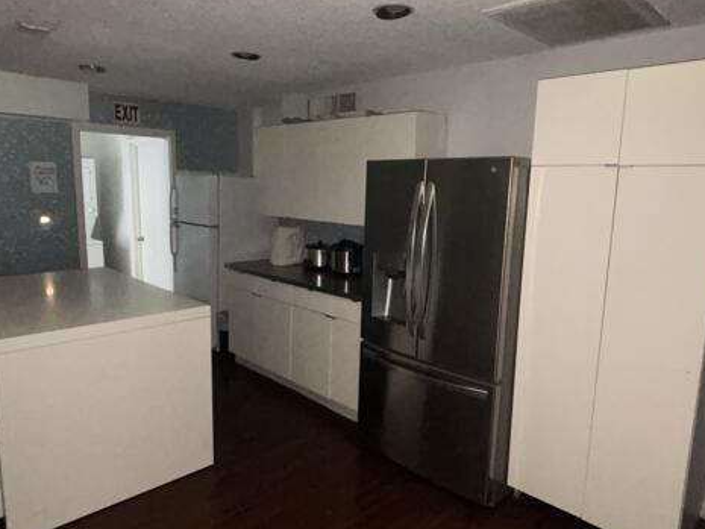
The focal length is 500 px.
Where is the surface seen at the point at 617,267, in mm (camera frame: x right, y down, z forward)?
(1099, 14, 2070)

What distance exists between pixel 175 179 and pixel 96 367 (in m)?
2.93

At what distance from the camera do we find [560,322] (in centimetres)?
226

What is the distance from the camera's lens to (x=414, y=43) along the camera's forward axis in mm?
2694

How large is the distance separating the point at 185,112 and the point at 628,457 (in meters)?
4.71

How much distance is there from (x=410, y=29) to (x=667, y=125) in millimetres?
1235

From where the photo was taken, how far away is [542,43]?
2.61 m

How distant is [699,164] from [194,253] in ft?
12.9

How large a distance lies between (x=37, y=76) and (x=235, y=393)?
289cm

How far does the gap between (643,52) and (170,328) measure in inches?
106

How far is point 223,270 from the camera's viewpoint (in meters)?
4.41

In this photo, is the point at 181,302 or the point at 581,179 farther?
the point at 181,302

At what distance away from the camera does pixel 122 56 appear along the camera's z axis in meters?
3.12

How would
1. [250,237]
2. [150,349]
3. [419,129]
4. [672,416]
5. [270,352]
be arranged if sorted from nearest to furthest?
[672,416] → [150,349] → [419,129] → [270,352] → [250,237]

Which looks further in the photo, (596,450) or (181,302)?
(181,302)

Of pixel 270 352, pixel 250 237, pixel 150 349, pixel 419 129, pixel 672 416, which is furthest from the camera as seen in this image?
pixel 250 237

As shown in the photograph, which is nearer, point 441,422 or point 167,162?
point 441,422

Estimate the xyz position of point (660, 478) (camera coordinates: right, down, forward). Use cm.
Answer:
(124, 86, 200)

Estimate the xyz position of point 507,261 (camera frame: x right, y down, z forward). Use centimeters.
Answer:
(70, -1, 228)

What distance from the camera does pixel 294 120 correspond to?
13.1 feet

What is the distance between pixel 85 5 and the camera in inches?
87.6

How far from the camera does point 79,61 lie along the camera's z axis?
3.31m

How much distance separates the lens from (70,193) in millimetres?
4286
